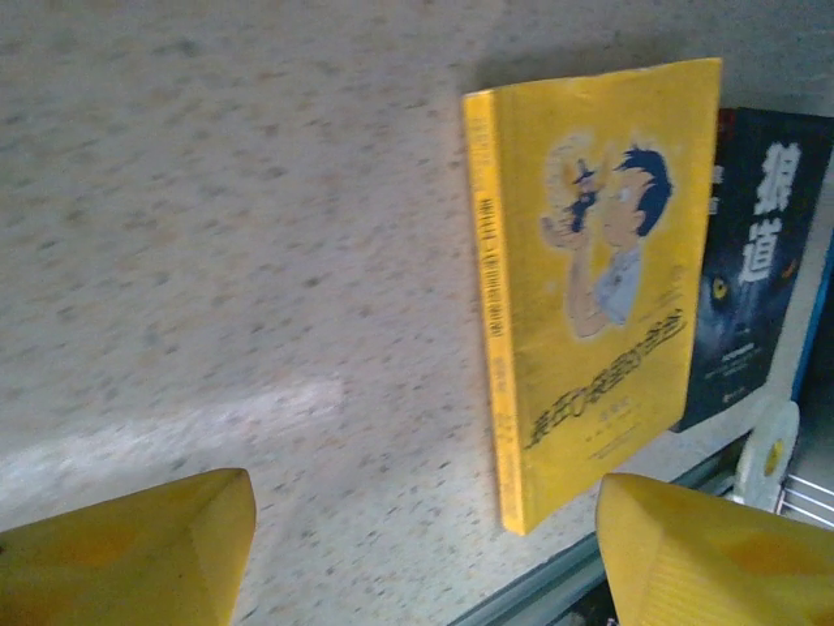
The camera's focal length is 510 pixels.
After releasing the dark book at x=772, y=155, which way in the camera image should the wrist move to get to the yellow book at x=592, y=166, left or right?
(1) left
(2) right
1
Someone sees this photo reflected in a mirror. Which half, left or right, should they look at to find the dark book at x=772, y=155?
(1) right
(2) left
2
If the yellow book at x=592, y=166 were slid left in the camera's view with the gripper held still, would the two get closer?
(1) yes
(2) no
1
